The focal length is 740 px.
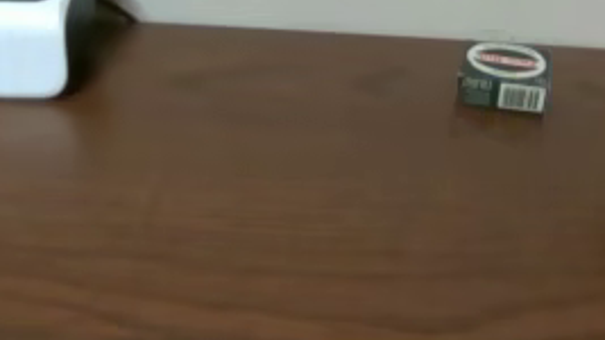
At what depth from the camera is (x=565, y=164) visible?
17.86 inches

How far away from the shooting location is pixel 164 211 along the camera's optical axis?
1.329 feet

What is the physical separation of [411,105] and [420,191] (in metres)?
0.104

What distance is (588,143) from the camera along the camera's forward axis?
0.476 meters

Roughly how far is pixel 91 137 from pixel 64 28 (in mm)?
78

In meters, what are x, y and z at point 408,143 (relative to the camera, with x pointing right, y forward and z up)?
(0.069, 0.470, 0.017)

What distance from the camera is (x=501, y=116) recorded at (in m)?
0.502

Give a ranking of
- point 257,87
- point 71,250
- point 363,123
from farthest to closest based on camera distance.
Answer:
point 257,87, point 363,123, point 71,250

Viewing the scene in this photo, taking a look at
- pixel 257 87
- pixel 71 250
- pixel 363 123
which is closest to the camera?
pixel 71 250

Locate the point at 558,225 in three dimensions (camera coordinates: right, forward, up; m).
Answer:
(0.142, 0.402, -0.030)

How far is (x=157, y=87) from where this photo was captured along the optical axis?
526 millimetres

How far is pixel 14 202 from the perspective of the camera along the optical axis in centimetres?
40.9

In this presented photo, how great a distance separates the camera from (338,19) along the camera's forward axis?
614 mm

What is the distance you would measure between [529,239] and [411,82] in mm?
188

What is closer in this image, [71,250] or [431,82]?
[71,250]

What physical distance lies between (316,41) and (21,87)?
0.229m

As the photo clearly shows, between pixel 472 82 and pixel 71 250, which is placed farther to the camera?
pixel 472 82

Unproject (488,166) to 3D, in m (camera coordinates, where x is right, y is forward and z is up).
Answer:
(0.115, 0.449, 0.002)

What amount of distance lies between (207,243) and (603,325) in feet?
0.646

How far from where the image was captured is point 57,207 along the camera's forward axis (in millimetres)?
405

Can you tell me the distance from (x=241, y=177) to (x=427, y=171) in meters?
0.111

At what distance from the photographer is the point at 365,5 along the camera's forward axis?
60.6cm
